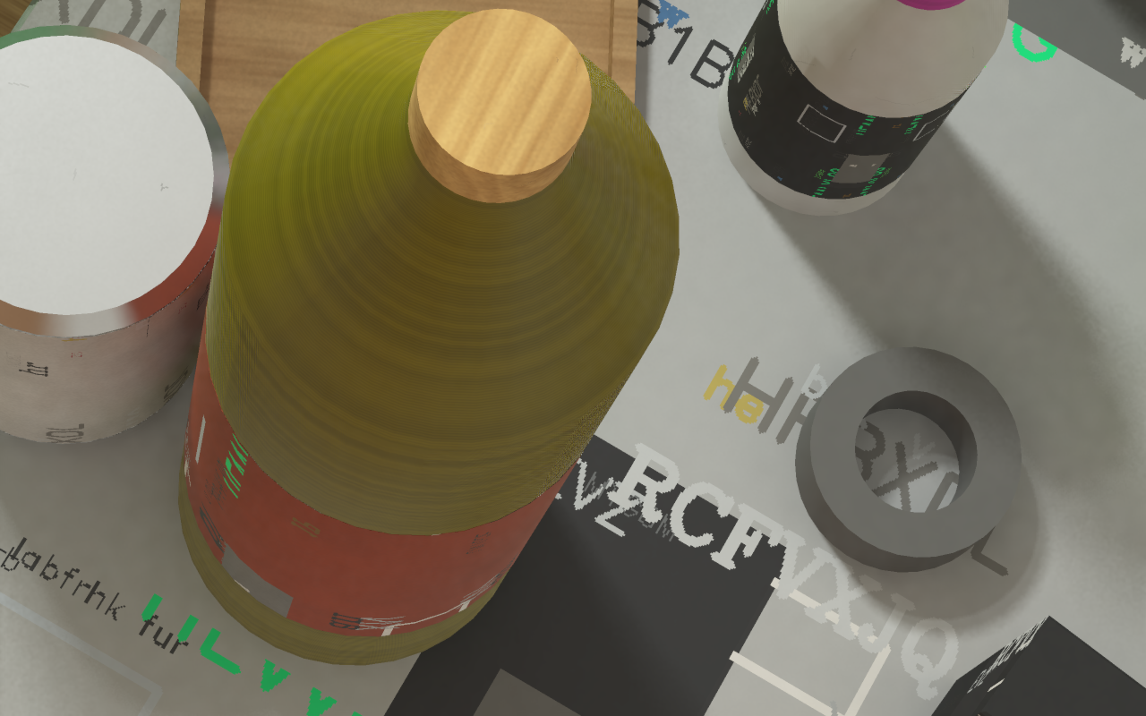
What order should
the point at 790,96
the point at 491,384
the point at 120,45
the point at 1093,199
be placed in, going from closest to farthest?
the point at 491,384 → the point at 120,45 → the point at 790,96 → the point at 1093,199

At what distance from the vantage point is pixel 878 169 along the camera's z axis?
0.911 m

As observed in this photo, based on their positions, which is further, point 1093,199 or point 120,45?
point 1093,199

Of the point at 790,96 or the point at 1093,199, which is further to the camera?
the point at 1093,199

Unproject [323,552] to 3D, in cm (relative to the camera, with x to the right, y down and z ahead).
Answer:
(-5.4, 4.2, 77.9)

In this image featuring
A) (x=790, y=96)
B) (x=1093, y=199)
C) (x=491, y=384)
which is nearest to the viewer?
(x=491, y=384)

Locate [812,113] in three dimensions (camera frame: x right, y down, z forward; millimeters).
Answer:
(59, -60, 881)

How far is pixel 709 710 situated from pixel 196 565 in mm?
135

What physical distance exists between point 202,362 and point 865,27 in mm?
185

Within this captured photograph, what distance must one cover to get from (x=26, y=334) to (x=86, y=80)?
2.36 inches

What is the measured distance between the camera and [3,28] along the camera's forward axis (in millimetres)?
1622

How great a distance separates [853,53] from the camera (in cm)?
84.9

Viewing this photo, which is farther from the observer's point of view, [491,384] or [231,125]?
[231,125]

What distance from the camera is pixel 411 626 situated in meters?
0.852

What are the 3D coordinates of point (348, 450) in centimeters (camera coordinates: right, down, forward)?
(-4.3, 1.8, 69.2)

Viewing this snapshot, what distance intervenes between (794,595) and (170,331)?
0.186 m

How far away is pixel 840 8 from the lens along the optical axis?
845 mm

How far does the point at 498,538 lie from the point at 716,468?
155 mm

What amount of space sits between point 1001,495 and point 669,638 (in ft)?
0.303

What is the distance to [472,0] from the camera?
944 mm

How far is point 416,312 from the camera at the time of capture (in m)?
0.649

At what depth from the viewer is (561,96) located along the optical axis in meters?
0.612

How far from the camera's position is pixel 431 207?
631 mm
